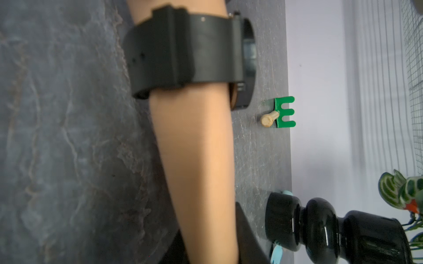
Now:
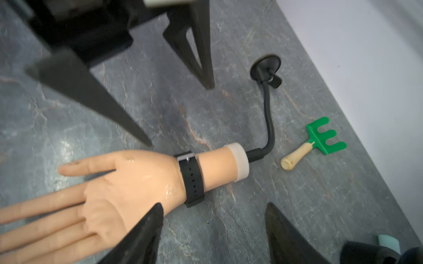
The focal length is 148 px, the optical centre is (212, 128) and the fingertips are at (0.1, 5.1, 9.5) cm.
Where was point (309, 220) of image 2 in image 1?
[260, 172]
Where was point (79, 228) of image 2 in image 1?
out of view
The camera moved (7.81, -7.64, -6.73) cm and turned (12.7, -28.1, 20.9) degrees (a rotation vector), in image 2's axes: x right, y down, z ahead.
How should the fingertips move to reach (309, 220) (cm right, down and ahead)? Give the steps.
Match in image 1: (260, 172)
Lens distortion: small
Without the rotation = (260, 172) rotated by (-12.7, 28.1, -20.9) degrees = (409, 189)
Shift in x = 409 - 309 = 100 px
Pixels from centre = 409 - 212 = 197 px
Depth = (focal length * move right - pixels from centre * move ahead) / shift = (148 * 7.81 - 197 * (-6.73)) / 100 = (1155.88 - (-1325.81)) / 100 = 2481.69 / 100 = 24.8 cm
Right of the camera ~ 16.2 cm
Down from the camera ~ 14.3 cm
Offset = (right, down, depth) - fingertips = (16.2, 14.3, 24.8) - (0.1, 5.1, 9.5) = (16.1, 9.2, 15.3) cm
Would the fingertips close on that exact spot? no
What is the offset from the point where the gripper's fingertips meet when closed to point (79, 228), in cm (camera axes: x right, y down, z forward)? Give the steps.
Match in image 1: out of view, so can't triangulate
Depth by eye ~ 14.5 cm
Right of the camera ~ -13.1 cm
Down from the camera ~ 9.2 cm
Offset = (right, down, depth) - fingertips = (-13.1, 9.2, 14.5) - (0.1, 5.1, 9.5) = (-13.2, 4.1, 5.0) cm
Would the fingertips close on that exact spot? no
